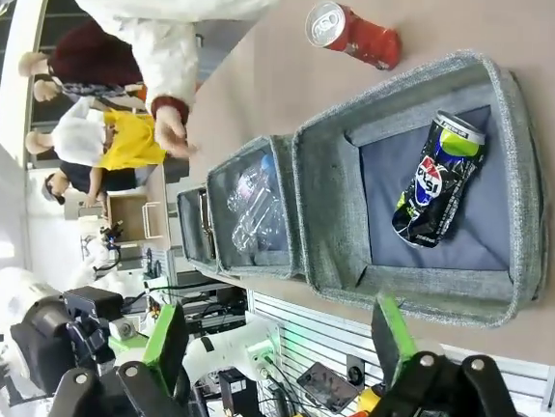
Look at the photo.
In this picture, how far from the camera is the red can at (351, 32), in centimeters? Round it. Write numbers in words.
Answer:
Thirty-three centimetres.
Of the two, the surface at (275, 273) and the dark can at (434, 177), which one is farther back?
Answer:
The surface at (275, 273).
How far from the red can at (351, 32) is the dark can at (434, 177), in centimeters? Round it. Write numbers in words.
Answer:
Seventeen centimetres.
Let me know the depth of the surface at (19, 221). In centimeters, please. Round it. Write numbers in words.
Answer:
Four hundred twenty-three centimetres.
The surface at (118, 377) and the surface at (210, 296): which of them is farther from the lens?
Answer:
The surface at (210, 296).
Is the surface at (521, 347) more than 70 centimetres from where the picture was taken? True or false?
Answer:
False.
